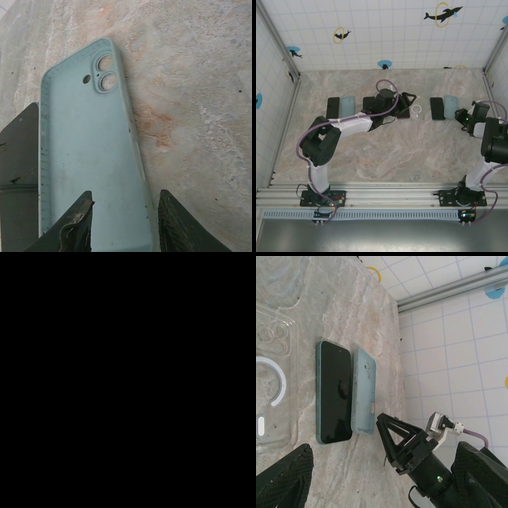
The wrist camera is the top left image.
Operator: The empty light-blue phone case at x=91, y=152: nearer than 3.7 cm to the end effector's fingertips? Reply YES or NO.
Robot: NO
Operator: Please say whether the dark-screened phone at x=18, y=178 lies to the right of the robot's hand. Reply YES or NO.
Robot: NO
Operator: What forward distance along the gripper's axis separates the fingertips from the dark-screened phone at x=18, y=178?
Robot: 6.6 cm or so.
